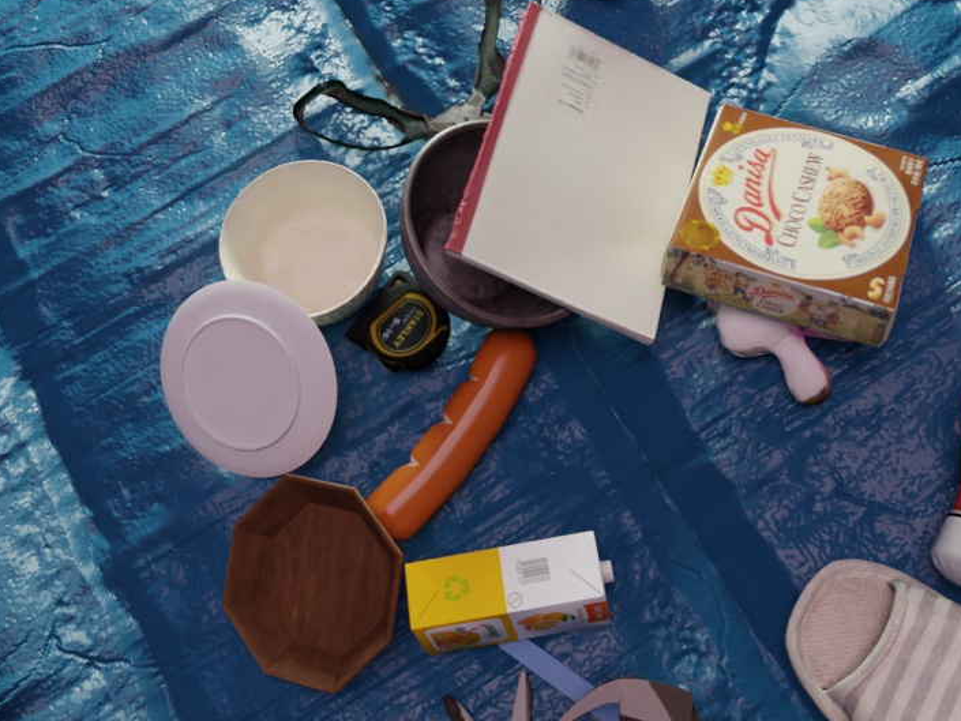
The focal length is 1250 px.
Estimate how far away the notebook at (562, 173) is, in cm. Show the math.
Edges: (634, 53), (551, 303)
Actual size ≈ 17.7 cm
Apparent size = √((634 − 551)² + (303 − 53)²) = 263 px
Distance = focal length × actual size ÷ apparent size = 1250 × 17.7 ÷ 263 = 84.1 cm
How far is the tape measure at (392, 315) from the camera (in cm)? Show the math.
Edges: (371, 299), (439, 356)
Actual size ≈ 6.0 cm
Apparent size = √((439 − 371)² + (356 − 299)²) = 89 px
Distance = focal length × actual size ÷ apparent size = 1250 × 6.0 ÷ 89 = 84.3 cm
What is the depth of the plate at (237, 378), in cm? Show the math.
Edges: (249, 281), (249, 477)
Actual size ≈ 13.0 cm
Apparent size = 477 − 281 = 196 px
Distance = focal length × actual size ÷ apparent size = 1250 × 13.0 ÷ 196 = 82.9 cm
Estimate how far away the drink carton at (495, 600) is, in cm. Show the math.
Edges: (408, 611), (613, 575)
Actual size ≈ 12.7 cm
Apparent size = √((613 − 408)² + (611 − 575)²) = 208 px
Distance = focal length × actual size ÷ apparent size = 1250 × 12.7 ÷ 208 = 76.3 cm
